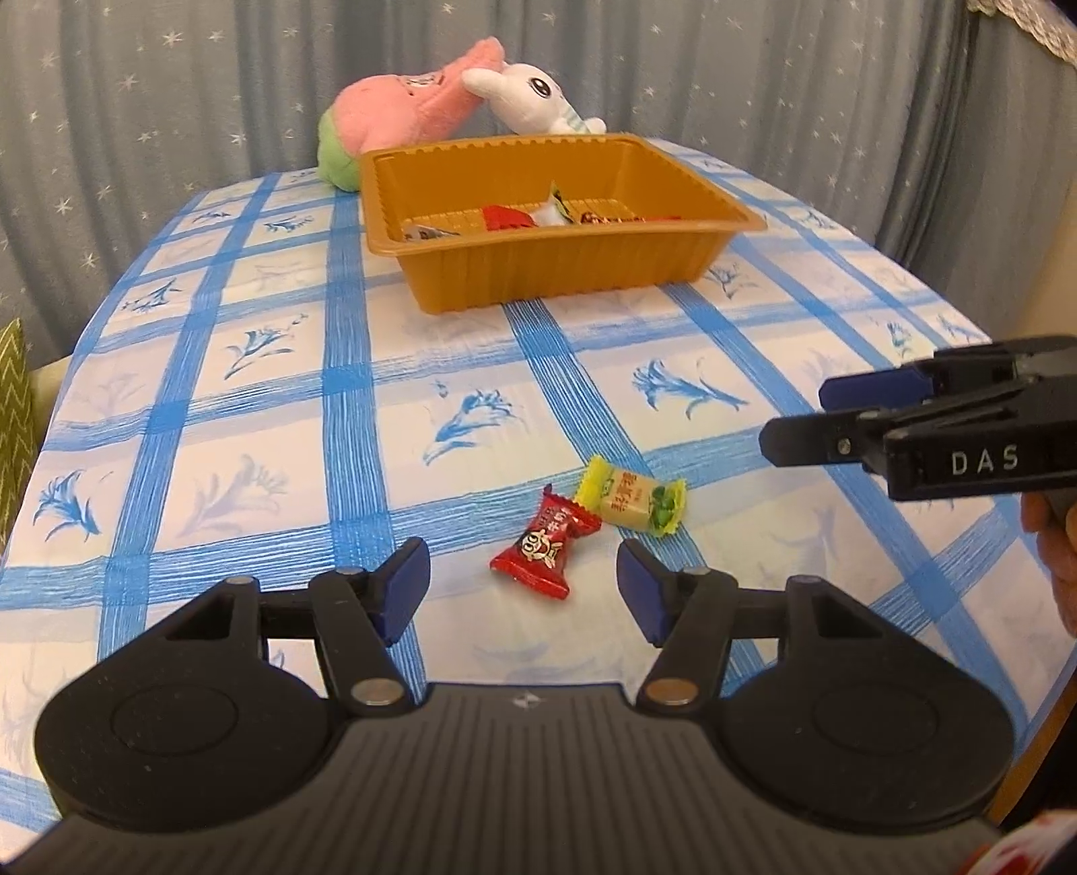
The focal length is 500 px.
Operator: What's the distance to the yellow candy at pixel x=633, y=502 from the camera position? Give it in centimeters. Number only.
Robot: 19.6
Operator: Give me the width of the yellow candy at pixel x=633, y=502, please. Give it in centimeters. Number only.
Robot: 2.3
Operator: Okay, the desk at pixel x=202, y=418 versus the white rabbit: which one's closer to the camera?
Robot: desk
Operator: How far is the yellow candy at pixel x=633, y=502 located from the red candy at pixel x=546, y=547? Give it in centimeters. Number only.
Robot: 4.3
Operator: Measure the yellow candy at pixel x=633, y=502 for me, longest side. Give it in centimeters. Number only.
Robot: 4.5
